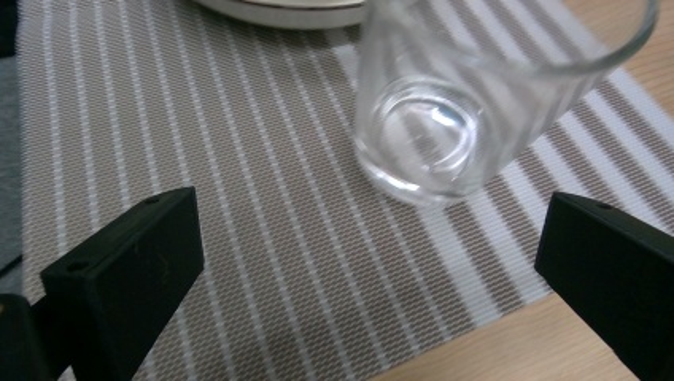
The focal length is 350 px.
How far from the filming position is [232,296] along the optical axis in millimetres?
130

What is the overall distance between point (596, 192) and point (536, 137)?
3.6 centimetres

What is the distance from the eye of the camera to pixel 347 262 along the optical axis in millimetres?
137

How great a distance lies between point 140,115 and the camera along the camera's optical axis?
16.2 centimetres

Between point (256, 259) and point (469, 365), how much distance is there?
0.290 feet

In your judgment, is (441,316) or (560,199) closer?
(560,199)

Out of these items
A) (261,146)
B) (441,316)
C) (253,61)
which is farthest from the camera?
(253,61)

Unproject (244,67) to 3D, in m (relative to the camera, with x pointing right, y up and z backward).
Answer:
(-0.047, 0.064, -0.178)

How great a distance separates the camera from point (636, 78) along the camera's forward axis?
189mm

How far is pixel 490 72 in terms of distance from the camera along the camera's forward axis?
0.597 feet

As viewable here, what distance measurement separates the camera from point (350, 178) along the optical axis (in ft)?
0.50

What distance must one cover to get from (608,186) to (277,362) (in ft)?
0.54

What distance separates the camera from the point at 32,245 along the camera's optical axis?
134 mm

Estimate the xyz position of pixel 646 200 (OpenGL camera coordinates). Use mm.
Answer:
(142, -5, -156)

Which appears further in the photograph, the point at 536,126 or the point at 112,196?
the point at 536,126

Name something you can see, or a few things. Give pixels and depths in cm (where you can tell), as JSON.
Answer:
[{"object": "clear glass", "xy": [461, 102]}, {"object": "striped placemat", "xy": [197, 143], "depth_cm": 15.7}]

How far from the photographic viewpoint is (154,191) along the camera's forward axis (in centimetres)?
14.6

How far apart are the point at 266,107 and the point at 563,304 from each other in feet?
0.51
